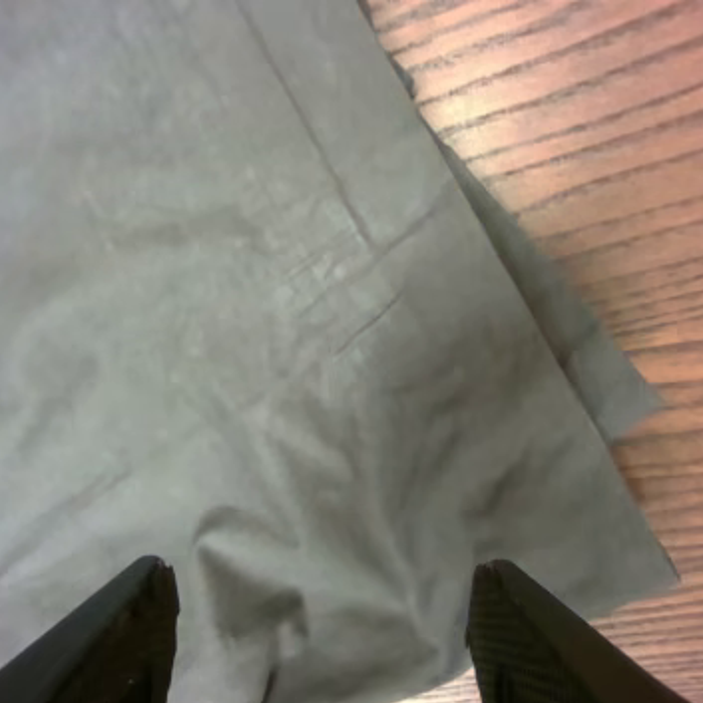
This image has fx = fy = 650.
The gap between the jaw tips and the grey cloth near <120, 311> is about 6 in.
